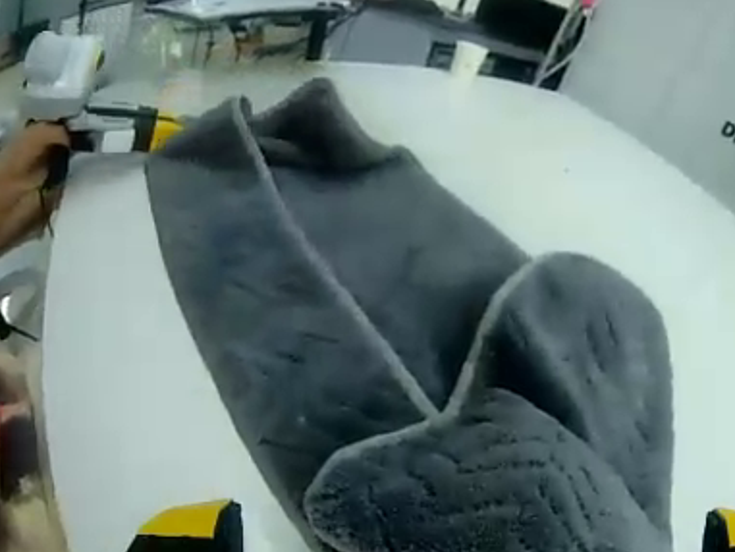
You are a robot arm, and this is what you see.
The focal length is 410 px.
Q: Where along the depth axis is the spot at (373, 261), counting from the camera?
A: 27.6 cm or so.
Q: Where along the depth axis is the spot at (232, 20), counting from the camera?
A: 47.7 cm or so.
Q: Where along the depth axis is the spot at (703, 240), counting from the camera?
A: 47.7 cm or so.
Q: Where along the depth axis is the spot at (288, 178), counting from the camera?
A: 34.5 cm or so.
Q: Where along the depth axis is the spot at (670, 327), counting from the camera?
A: 28.9 cm or so.
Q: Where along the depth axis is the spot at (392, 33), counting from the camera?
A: 211.9 cm or so.
